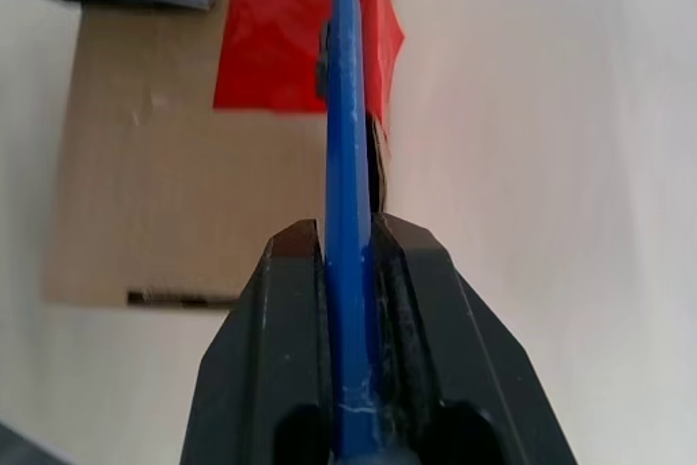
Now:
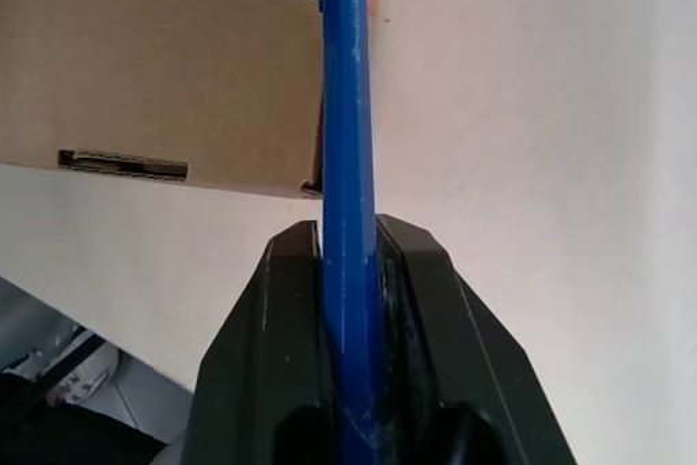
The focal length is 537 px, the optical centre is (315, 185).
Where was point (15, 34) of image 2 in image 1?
[90, 188]
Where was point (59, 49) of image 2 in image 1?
[128, 200]
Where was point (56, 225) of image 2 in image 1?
[81, 363]
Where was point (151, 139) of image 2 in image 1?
[211, 274]
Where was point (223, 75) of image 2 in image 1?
[275, 217]
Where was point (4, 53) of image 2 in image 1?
[79, 204]
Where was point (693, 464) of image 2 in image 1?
out of view
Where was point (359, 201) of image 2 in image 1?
moved
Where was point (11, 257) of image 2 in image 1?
[32, 399]
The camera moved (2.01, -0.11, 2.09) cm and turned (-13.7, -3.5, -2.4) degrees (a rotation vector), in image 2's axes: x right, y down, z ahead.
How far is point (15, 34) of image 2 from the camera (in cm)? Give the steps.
Same point in image 1: (90, 188)
Lens distortion: small
Without the rotation = (90, 188) rotated by (13.7, 3.5, 2.4) degrees = (125, 50)
Shift in x = 125 - 15 = 110 px
Pixels from centre = 125 - 315 = -190 px
Depth = (focal length * move right - pixels from centre * move ahead) / shift = (537 * 2.01 - (-190) * 2.09) / 110 = (1079.37 - (-397.1)) / 110 = 1476.47 / 110 = 13.4 cm
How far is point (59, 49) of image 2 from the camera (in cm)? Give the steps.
Same point in image 1: (128, 200)
Lens distortion: small
Without the rotation = (128, 200) rotated by (13.7, 3.5, 2.4) degrees = (162, 64)
Shift in x = 162 - 59 = 103 px
Pixels from centre = 162 - 315 = -153 px
Depth = (focal length * move right - pixels from centre * move ahead) / shift = (537 * 2.01 - (-153) * 2.09) / 103 = (1079.37 - (-319.77)) / 103 = 1399.14 / 103 = 13.6 cm
